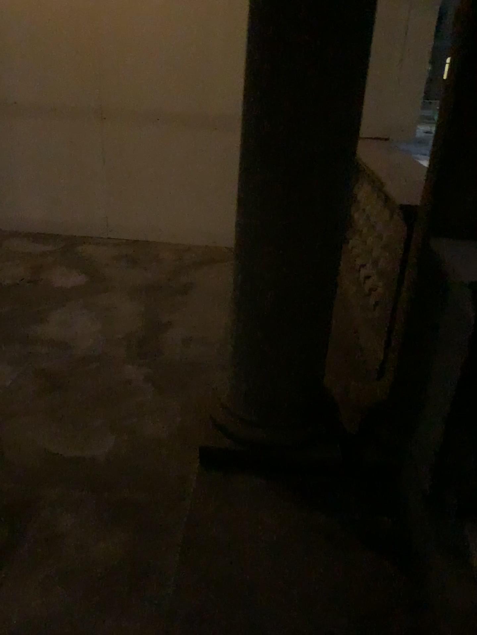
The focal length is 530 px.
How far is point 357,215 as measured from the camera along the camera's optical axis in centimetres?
388

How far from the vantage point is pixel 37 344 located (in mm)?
2994

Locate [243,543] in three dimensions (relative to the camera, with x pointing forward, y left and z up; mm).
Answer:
(1789, -20, -791)

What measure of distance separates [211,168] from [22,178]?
1714mm

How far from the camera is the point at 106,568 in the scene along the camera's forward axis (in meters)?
1.67

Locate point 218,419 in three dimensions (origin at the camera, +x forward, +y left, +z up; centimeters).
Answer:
(220, 8, -45)

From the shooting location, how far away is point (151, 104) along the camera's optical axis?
4.38 meters

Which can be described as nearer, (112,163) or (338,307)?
(338,307)

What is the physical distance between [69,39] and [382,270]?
122 inches

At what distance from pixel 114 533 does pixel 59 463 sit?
445 mm

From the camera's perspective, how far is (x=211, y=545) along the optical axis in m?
1.77

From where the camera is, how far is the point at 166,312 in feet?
11.4

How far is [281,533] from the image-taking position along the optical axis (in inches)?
72.3

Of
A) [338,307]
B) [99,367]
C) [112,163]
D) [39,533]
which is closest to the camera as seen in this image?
[39,533]

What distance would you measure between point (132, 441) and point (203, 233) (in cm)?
283

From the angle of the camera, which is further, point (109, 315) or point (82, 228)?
point (82, 228)

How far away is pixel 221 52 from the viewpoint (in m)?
4.16

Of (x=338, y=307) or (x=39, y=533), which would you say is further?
(x=338, y=307)

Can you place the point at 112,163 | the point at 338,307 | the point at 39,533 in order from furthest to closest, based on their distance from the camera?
the point at 112,163 → the point at 338,307 → the point at 39,533

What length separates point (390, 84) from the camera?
4.11 meters

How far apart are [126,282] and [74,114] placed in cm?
166

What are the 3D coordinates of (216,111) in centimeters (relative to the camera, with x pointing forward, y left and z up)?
(434, 18, 164)

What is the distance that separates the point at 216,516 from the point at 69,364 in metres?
1.31
